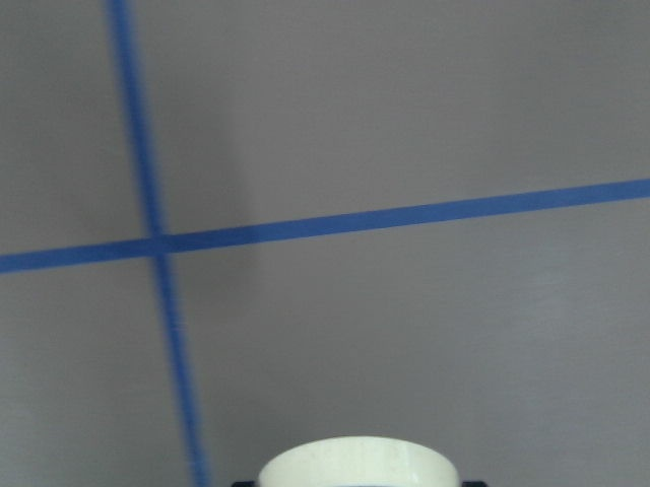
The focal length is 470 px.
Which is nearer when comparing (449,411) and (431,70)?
(431,70)

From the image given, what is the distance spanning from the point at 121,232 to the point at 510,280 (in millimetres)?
212

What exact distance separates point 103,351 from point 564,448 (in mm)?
286

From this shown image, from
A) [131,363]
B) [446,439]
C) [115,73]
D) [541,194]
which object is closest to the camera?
[115,73]

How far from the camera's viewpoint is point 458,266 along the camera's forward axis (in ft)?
0.85

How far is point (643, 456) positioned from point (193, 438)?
285 millimetres

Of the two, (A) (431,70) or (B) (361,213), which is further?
(B) (361,213)

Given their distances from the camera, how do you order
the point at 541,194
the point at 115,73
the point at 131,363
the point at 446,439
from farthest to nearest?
the point at 446,439 → the point at 131,363 → the point at 541,194 → the point at 115,73

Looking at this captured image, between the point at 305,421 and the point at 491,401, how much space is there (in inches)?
4.44

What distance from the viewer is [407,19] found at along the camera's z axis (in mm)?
222

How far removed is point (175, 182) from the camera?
240 mm

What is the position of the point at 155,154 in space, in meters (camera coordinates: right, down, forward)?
(-0.085, -0.046, 0.236)

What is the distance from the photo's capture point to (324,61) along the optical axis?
22.6cm

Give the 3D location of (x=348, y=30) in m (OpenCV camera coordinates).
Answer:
(0.011, -0.102, 0.223)

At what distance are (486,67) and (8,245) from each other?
0.853 ft

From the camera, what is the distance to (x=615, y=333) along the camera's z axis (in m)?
0.27

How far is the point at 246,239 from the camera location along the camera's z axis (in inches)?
9.88

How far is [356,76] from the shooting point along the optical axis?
0.751 feet

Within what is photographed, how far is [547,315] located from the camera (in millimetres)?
268

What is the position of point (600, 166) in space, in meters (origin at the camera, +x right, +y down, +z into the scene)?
(0.143, -0.041, 0.243)

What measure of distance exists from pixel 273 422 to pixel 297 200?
136 mm

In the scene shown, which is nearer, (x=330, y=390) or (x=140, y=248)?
(x=140, y=248)

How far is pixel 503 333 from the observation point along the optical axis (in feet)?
0.89
